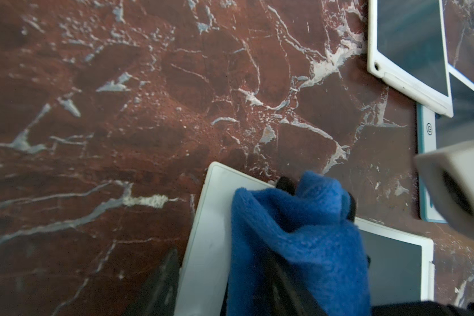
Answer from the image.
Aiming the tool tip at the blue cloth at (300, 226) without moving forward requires 37 mm right and 16 mm up.
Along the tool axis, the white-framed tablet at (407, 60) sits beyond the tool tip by 149 mm.
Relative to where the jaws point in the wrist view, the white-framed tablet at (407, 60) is 74 mm up.
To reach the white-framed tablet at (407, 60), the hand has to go right.
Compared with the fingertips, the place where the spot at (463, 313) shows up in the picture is lower.
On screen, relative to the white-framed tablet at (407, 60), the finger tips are lower.
